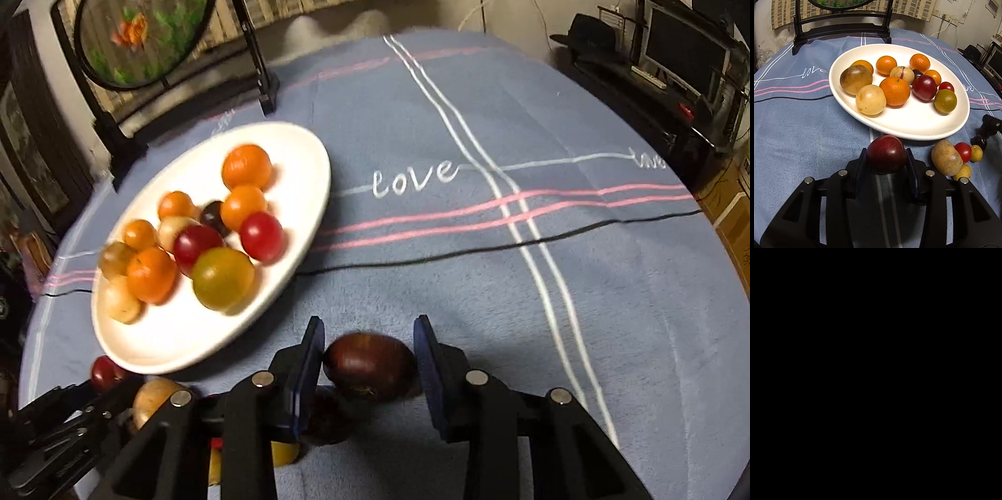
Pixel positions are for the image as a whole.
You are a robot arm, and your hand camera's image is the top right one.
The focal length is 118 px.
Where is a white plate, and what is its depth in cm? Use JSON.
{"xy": [952, 122], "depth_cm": 15.8}
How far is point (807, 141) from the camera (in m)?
0.121
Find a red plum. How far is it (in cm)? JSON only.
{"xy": [886, 152], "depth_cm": 9.4}
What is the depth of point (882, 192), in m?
0.108
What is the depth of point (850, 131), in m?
0.143
